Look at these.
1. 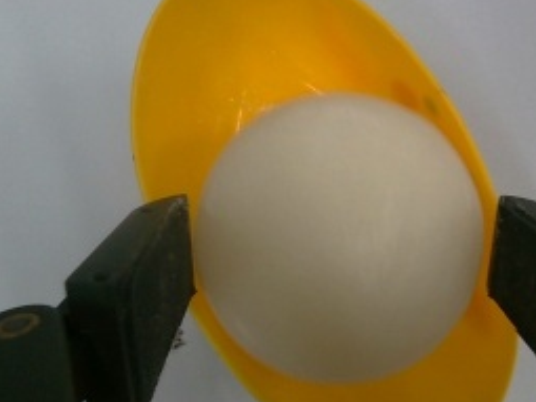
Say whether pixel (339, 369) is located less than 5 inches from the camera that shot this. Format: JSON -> {"value": true}
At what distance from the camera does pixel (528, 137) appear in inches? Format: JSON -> {"value_in": 5.8}
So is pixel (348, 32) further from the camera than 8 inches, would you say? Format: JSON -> {"value": false}
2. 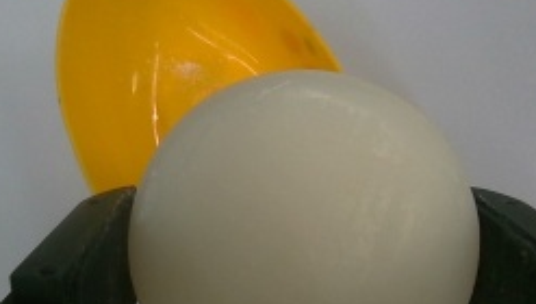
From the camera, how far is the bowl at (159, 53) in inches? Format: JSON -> {"value_in": 6.2}
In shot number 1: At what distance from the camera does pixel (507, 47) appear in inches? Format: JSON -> {"value_in": 5.9}
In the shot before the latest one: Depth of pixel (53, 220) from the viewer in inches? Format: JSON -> {"value_in": 6.7}
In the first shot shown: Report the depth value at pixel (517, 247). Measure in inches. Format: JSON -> {"value_in": 3.3}
